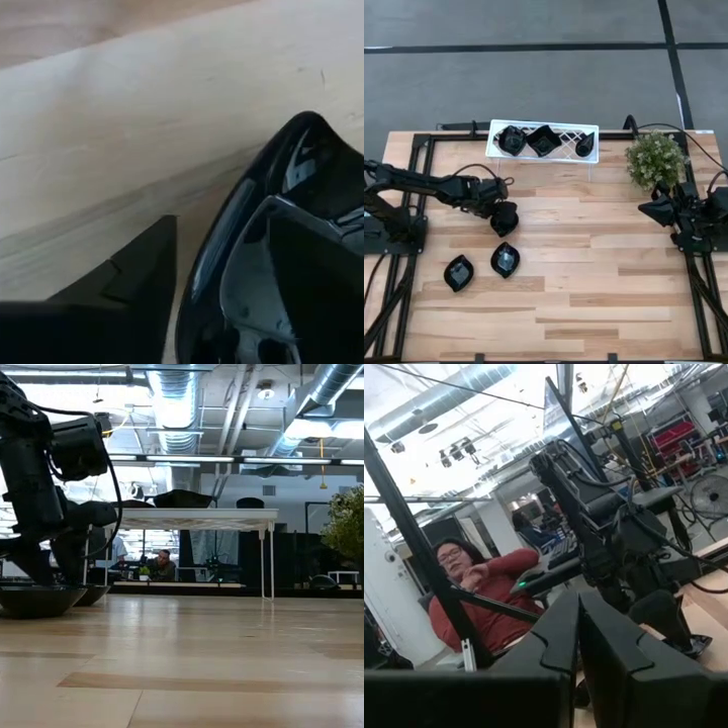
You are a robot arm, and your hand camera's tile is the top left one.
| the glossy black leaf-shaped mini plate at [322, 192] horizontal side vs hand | right |
